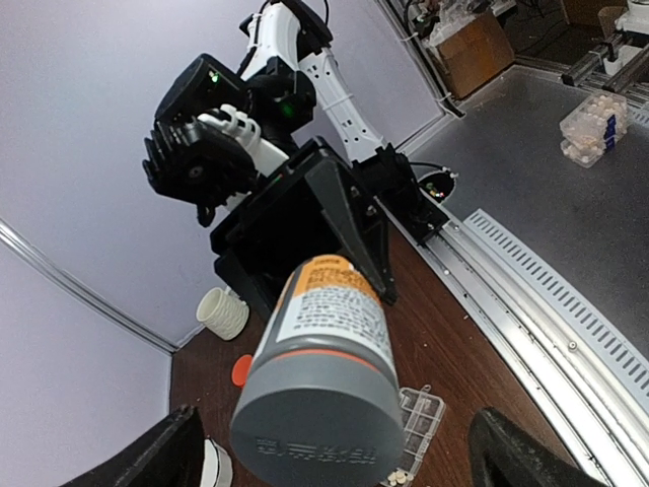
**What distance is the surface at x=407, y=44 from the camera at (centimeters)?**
Somewhere near 64.6 centimetres.

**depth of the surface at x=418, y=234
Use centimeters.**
Close to 58.0 centimetres.

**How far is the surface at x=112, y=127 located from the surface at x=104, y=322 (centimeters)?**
I get 51.8 centimetres.

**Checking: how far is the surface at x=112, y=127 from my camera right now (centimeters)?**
Approximately 59.1 centimetres.

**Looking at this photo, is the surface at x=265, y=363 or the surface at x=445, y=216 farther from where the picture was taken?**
The surface at x=445, y=216 lies farther out.

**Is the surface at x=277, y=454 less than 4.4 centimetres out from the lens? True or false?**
False

